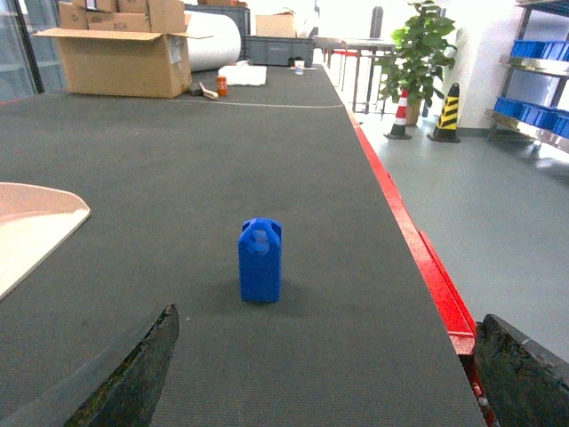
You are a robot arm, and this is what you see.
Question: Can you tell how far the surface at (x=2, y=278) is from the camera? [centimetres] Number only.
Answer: 42.8

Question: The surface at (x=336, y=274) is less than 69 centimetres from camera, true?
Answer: yes

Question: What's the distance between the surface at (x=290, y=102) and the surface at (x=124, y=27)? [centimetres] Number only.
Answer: 71.8

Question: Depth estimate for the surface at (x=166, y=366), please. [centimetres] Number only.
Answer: 9.2

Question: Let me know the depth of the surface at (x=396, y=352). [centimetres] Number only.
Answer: 35.4

